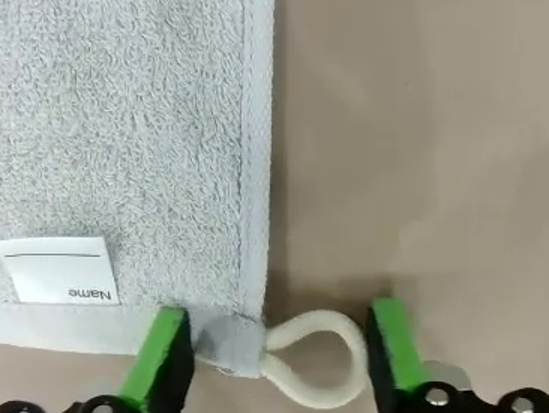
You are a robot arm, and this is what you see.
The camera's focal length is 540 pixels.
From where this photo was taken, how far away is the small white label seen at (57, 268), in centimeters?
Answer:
The small white label seen at (57, 268) is at a depth of 14.7 cm.
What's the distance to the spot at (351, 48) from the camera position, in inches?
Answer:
The range from the camera to the spot at (351, 48) is 5.0 in.
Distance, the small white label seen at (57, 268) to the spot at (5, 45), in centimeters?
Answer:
distance from the small white label seen at (57, 268) to the spot at (5, 45) is roughly 6.3 cm
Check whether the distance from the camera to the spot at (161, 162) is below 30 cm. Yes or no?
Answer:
Yes.
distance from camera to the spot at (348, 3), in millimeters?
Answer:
The distance between the lens and the spot at (348, 3) is 124 mm.
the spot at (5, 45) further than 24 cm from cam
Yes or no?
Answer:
No.
